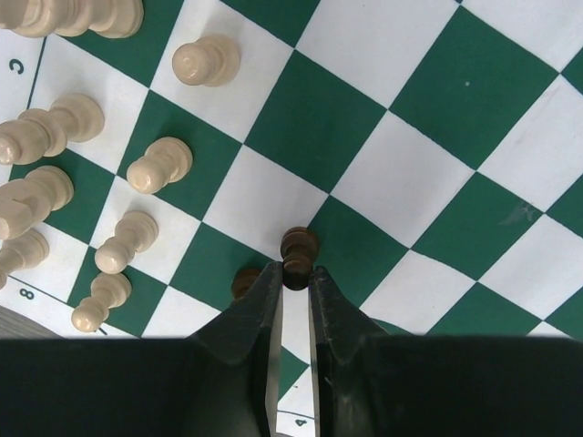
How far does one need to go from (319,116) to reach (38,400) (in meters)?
0.120

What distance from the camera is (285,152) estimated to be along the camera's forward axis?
143mm

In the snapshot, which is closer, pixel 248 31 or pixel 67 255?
pixel 248 31

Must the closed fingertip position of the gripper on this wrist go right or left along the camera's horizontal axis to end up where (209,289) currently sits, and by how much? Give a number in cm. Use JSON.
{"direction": "left", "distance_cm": 3.7}

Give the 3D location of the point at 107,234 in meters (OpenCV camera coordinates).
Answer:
(-0.077, 0.007, 0.165)

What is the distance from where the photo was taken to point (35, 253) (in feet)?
0.541

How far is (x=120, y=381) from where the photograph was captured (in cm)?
3.2

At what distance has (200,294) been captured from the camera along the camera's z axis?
0.573 ft

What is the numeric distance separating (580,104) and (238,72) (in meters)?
0.114

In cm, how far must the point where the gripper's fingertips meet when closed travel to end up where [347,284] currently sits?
2.9

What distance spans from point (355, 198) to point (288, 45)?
59 mm

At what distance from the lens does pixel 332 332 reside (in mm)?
80

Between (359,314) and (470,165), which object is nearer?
(359,314)

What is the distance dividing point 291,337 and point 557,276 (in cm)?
11.4

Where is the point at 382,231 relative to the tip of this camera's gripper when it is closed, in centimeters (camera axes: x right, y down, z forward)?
(3.4, -1.5, 0.4)

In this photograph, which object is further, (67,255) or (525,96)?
(67,255)

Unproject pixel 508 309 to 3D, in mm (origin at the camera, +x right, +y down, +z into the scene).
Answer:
(93, 39, 164)

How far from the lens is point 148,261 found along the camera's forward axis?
16.9cm

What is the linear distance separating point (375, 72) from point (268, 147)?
45 mm

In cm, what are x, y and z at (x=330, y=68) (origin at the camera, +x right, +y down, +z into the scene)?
(1.3, -4.9, 12.9)

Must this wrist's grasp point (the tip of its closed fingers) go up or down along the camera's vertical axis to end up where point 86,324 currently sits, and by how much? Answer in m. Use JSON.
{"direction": "down", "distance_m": 0.021}

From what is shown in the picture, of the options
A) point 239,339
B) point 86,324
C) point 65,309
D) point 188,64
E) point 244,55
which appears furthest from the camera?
point 65,309

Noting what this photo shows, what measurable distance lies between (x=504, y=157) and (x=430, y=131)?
2.8 centimetres

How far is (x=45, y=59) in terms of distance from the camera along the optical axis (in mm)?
136

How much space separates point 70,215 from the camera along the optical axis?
16.3 centimetres

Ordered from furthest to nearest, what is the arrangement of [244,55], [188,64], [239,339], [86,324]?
[86,324] > [244,55] > [188,64] > [239,339]

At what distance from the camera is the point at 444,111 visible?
0.132 metres
